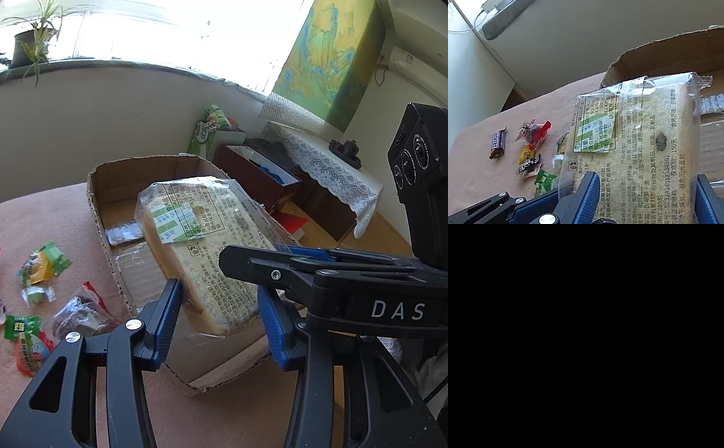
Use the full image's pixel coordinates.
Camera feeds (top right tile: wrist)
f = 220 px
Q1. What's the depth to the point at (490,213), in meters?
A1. 0.140 m.

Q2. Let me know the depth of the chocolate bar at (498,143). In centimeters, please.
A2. 43.0 cm.

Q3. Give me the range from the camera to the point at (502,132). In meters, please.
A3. 0.462 m.

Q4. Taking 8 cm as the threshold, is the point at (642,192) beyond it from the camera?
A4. Yes.

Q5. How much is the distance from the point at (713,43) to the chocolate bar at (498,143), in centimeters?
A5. 42.1 cm.

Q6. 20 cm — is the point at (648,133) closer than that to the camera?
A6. Yes.

